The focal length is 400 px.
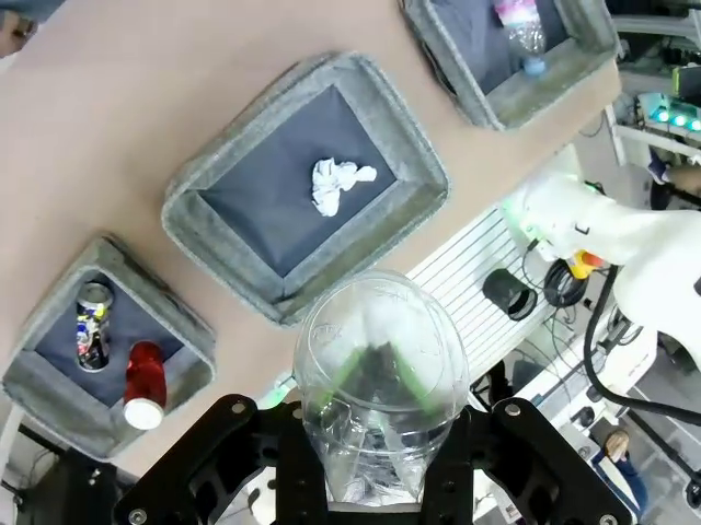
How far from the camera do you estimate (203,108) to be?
1.344ft

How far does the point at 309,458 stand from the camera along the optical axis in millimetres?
91

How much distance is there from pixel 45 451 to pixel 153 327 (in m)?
1.650

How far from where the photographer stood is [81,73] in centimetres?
33.8

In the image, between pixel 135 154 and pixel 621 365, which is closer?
pixel 135 154

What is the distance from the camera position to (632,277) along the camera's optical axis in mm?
519

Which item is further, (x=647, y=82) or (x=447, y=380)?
(x=647, y=82)

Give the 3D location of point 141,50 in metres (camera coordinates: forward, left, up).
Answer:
(0.354, 0.241, 0.246)

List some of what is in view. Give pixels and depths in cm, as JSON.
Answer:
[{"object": "cup", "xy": [378, 317], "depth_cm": 11.4}]

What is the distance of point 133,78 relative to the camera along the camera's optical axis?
1.196 feet

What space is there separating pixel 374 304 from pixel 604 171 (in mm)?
2350

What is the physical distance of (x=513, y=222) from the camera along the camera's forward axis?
2.631ft

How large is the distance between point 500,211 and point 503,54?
366mm

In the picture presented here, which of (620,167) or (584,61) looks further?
(620,167)

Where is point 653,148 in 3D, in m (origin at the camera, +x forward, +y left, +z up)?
(1.885, -1.837, 0.744)

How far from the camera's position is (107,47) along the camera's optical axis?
13.27 inches

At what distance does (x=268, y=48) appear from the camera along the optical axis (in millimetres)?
402

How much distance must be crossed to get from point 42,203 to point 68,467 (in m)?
1.587
